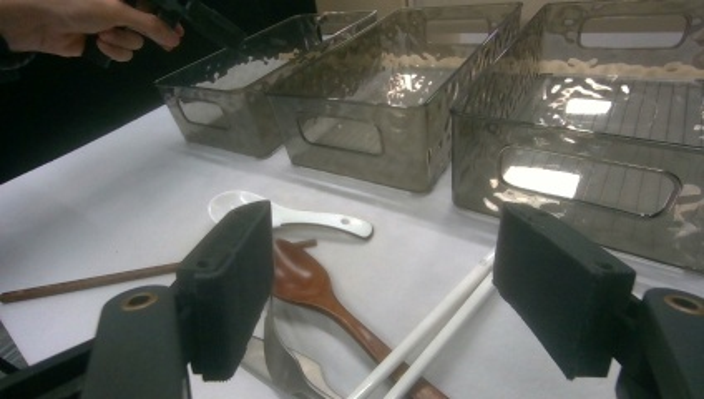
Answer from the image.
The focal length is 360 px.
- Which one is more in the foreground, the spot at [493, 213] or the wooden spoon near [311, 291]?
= wooden spoon near [311, 291]
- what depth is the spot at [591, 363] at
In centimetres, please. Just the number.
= 7.0
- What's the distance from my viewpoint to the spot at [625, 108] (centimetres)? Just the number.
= 33.2
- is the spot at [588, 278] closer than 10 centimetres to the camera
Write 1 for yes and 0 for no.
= 1
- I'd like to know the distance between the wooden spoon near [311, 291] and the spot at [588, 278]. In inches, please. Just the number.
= 6.7
